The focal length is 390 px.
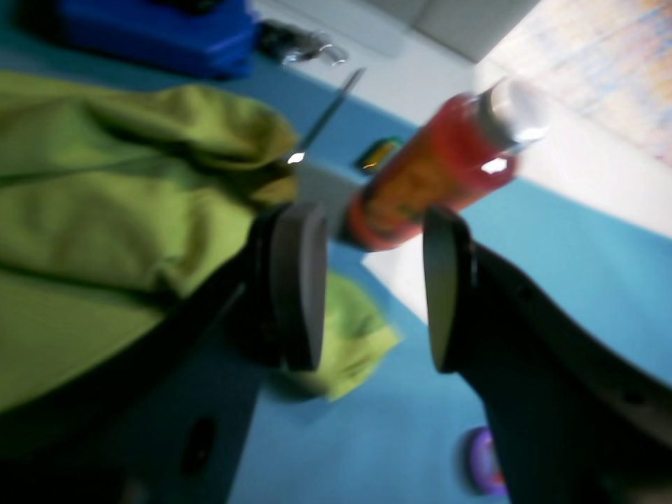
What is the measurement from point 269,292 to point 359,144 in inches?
11.92

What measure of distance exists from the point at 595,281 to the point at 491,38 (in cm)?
31.2

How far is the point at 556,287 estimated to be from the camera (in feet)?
1.345

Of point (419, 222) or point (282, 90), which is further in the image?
point (282, 90)

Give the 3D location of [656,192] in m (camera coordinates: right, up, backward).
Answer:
(0.508, 0.094, -0.563)

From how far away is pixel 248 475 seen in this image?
251 mm

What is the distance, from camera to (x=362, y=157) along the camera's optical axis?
36.2 cm

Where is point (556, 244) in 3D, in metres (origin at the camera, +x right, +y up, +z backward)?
(0.260, 0.009, -0.432)

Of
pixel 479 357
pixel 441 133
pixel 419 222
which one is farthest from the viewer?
pixel 419 222

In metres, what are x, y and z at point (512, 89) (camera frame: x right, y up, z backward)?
(0.091, 0.084, -0.191)

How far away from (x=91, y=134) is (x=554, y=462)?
30.3 cm

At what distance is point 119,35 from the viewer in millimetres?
279

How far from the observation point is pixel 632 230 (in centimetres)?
50.5

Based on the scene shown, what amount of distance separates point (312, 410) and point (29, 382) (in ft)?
0.543

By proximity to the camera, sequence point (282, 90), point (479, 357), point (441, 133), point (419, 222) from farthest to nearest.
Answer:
point (282, 90), point (419, 222), point (441, 133), point (479, 357)

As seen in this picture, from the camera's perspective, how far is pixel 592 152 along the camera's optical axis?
1.711 feet

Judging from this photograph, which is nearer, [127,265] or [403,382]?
[127,265]

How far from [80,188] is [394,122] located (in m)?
0.274

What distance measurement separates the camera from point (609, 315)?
1.413ft

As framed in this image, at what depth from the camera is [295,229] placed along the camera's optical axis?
0.087 metres

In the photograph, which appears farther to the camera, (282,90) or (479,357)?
(282,90)

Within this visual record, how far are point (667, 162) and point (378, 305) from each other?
636mm

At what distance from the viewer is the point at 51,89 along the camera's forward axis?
27.4 centimetres
